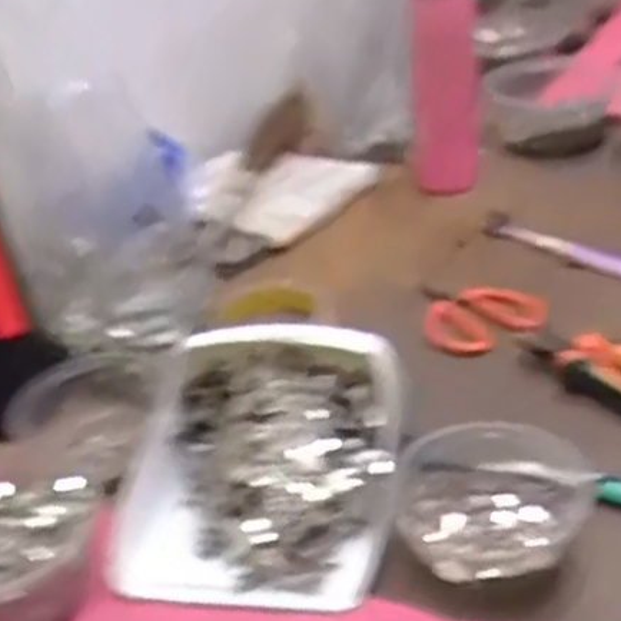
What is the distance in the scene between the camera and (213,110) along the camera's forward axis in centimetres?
119.1

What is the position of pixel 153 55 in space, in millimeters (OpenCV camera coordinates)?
(-180, -293, 1170)

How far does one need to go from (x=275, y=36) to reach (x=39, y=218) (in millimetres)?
424

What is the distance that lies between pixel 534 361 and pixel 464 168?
391 millimetres

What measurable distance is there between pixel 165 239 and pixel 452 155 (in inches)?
15.53

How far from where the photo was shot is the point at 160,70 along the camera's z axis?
3.873ft

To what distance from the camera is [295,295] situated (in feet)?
2.67

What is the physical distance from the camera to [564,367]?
69.4 cm

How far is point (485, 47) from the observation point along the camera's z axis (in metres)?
1.27

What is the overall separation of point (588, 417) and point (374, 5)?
48.3 centimetres

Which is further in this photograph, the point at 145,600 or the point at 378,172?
the point at 378,172

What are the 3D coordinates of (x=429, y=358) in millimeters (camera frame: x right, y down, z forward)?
(88, 35, 745)

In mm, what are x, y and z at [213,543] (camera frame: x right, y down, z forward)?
(-55, 133, 581)

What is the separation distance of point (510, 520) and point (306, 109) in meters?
0.66

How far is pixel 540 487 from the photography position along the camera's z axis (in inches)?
23.44

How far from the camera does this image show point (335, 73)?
1.06 metres

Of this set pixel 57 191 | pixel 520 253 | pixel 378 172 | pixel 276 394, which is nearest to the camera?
pixel 276 394

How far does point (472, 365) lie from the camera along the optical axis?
734mm

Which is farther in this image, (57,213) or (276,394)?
(57,213)

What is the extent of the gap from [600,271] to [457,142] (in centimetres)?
27.9

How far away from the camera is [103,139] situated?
0.72 m

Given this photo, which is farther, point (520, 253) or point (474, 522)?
point (520, 253)

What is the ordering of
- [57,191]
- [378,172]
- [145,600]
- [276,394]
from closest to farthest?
[145,600]
[276,394]
[57,191]
[378,172]
